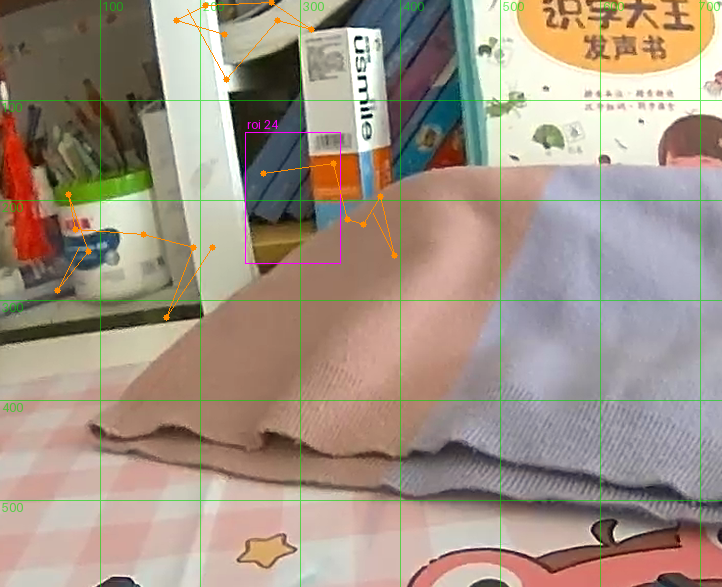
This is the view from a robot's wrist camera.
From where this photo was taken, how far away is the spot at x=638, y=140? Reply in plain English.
Looks like 0.499 m.
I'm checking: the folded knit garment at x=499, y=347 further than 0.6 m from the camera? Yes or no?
no
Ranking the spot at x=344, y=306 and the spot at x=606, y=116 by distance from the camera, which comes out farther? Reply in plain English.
The spot at x=606, y=116 is deeper.
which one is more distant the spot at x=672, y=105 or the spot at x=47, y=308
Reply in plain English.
Probably the spot at x=47, y=308.
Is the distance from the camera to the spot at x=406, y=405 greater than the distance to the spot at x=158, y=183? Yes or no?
no
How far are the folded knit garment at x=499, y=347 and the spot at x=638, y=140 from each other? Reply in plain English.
About 0.231 m, straight-line.
